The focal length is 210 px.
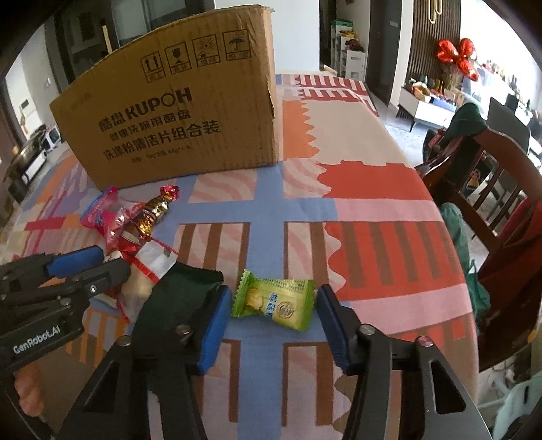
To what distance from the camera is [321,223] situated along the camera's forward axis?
154 mm

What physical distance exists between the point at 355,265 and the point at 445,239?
0.095m

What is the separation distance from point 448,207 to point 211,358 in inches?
15.11

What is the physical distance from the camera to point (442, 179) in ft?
1.045

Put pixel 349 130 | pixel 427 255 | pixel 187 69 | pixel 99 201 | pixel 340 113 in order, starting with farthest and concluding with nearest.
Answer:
pixel 340 113 → pixel 349 130 → pixel 99 201 → pixel 427 255 → pixel 187 69

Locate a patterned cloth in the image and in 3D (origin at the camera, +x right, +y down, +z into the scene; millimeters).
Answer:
[373,203], at (84, -25, 162)

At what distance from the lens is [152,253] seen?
0.131 m

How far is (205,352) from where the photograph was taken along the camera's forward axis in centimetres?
6.4

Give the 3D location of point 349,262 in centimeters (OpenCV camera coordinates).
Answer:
(5.1, 2.0, 13.4)

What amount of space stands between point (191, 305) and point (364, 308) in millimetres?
106

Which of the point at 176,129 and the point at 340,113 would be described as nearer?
the point at 176,129

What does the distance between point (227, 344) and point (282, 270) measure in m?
0.059

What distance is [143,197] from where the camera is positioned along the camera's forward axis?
0.616ft

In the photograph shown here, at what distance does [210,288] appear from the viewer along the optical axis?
0.121 metres

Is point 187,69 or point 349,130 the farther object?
point 349,130

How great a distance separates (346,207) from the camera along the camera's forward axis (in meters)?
0.161

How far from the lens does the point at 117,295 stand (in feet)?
0.392

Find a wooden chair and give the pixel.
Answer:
(491, 176)

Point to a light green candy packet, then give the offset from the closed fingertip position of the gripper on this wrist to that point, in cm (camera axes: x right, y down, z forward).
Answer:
[274, 303], offset (-0.1, 0.2, -1.8)

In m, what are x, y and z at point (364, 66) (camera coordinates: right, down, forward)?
(1.399, -2.591, 2.243)
